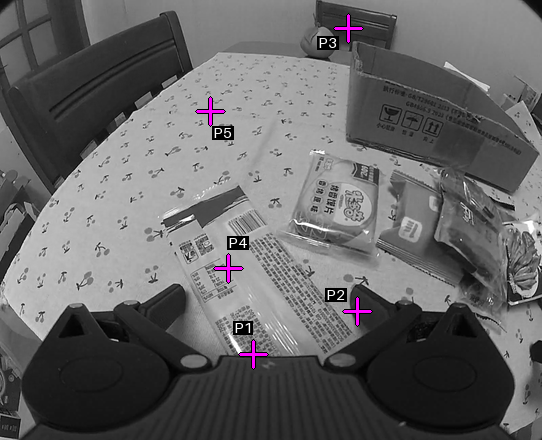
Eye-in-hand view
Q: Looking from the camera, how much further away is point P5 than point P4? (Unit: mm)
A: 133 mm
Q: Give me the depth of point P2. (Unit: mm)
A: 127 mm
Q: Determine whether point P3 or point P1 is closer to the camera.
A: Point P1
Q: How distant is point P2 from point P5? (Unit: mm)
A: 280 mm
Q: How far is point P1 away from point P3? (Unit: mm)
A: 1295 mm
